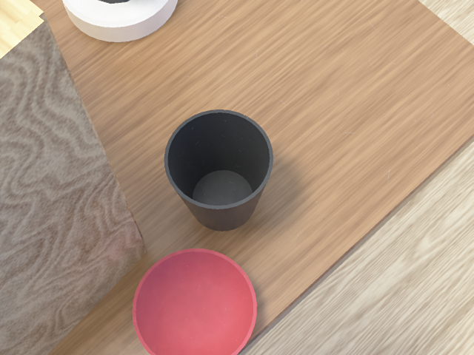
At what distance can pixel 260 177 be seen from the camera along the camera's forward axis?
2.164ft

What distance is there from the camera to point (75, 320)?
65.2 centimetres

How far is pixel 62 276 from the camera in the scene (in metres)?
0.563

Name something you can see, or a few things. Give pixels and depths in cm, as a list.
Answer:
- bowl (194,305): 66.1 cm

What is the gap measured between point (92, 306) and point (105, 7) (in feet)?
0.992

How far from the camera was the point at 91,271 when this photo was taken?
1.980ft

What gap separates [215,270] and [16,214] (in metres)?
0.256

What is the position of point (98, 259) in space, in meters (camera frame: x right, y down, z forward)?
(-0.112, 0.067, 0.599)

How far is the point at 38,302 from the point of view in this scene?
0.557 m

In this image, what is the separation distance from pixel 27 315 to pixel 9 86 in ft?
0.831

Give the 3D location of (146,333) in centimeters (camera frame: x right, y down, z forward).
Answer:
(-7.8, 13.5, 63.7)

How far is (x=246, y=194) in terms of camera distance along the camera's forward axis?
2.301 feet

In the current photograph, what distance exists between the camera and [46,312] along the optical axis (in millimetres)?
584

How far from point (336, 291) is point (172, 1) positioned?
1006 mm

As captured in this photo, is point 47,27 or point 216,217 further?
point 216,217

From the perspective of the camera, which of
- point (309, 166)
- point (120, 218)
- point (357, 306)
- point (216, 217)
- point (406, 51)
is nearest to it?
point (120, 218)

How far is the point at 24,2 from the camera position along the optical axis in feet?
1.148

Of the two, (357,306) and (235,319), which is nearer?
(235,319)
